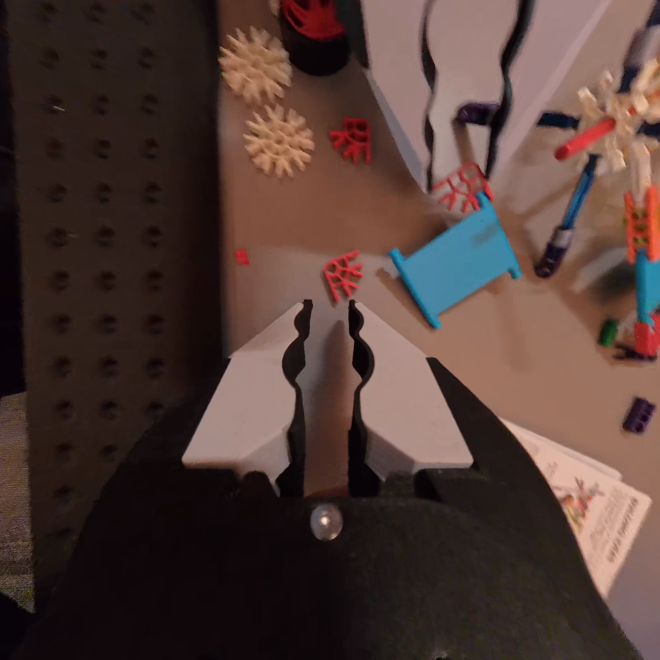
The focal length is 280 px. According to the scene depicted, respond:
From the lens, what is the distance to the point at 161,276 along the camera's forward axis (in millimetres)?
142

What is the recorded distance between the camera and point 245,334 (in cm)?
16.6

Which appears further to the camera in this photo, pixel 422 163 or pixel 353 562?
pixel 422 163

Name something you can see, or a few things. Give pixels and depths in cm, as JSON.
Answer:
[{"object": "held connector", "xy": [460, 189], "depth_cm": 15.5}, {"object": "black wheel", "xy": [314, 35], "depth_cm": 14.6}, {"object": "loose red corner connector", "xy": [342, 275], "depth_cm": 16.8}, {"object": "dark perforated board", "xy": [107, 214], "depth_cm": 13.9}, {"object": "blue panel", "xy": [457, 264], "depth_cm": 15.6}]

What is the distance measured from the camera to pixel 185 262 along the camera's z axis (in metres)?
0.145

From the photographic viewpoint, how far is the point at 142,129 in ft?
0.456

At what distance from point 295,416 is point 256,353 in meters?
0.031

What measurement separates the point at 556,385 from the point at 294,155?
0.217 metres

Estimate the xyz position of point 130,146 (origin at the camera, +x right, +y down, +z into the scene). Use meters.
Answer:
(-0.100, -0.092, 0.139)

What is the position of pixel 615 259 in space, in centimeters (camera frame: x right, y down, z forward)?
(18.7, -4.6, 18.1)

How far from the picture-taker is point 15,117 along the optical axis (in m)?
0.135

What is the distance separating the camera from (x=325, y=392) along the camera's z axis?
16.9 cm

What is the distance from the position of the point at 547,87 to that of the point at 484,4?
133mm

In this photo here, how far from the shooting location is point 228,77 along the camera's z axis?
155 millimetres

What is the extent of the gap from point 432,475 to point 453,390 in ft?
0.094

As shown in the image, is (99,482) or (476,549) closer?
(476,549)

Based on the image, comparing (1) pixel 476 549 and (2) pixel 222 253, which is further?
(2) pixel 222 253

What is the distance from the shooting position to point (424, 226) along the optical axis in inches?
6.77
